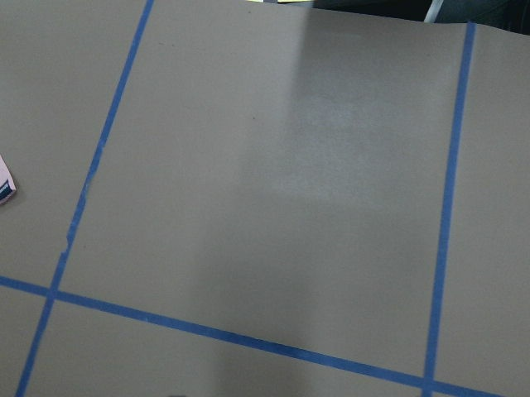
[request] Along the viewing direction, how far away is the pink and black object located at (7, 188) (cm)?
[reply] About 45.4 centimeters.
